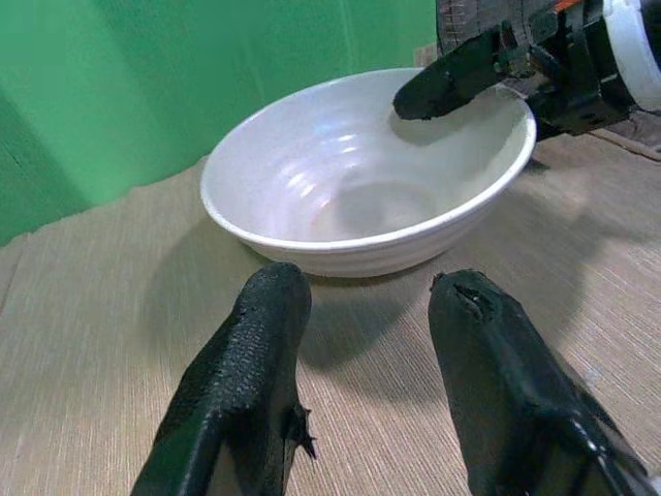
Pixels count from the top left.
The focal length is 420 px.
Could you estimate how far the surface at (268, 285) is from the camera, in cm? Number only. 8.3
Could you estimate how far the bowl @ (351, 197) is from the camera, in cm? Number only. 27.6
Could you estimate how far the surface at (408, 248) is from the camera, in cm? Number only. 16.9
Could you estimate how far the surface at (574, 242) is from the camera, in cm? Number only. 21.8
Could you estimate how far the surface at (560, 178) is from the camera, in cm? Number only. 25.3
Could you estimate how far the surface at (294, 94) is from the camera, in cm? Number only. 27.0
